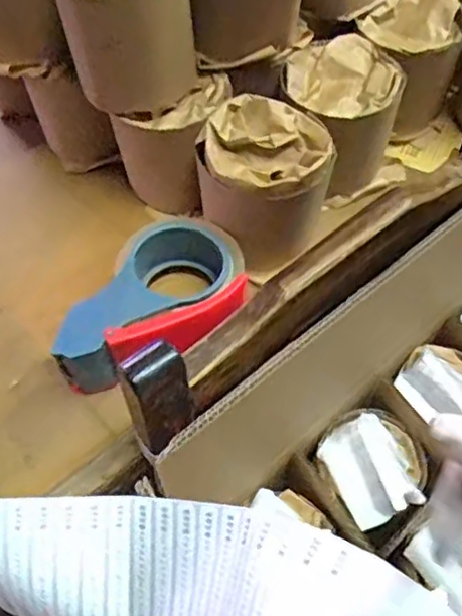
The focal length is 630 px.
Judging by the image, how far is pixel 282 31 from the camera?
0.529 meters

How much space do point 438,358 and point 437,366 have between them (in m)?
0.013

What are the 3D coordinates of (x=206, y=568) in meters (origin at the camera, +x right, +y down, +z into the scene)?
(-0.012, 0.128, 0.307)

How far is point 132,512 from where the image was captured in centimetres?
33.1

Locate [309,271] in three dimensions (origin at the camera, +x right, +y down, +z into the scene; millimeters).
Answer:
(50, -23, 398)

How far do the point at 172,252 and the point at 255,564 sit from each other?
0.948 ft

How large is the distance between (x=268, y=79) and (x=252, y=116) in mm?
87

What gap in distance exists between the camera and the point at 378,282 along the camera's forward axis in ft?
1.353

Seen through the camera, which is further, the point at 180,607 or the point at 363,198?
the point at 363,198

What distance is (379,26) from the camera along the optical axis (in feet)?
1.960

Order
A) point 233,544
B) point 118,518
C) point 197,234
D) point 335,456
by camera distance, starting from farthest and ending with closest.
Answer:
point 335,456, point 197,234, point 118,518, point 233,544

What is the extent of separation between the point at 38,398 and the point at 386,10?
0.463 metres

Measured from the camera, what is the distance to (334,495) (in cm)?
53.8

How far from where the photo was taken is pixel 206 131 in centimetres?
47.6

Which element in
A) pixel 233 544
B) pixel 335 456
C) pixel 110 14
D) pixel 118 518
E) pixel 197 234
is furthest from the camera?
pixel 335 456

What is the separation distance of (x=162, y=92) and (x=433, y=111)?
0.291 meters

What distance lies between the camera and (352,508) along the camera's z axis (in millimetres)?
539

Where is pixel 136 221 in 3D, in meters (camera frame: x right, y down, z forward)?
(-0.088, -0.080, 0.583)

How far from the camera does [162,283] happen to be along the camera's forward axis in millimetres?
533

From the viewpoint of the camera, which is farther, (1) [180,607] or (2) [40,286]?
(2) [40,286]

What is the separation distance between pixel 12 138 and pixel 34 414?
1.024ft

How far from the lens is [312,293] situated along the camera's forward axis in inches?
16.25

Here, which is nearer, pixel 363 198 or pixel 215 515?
pixel 215 515
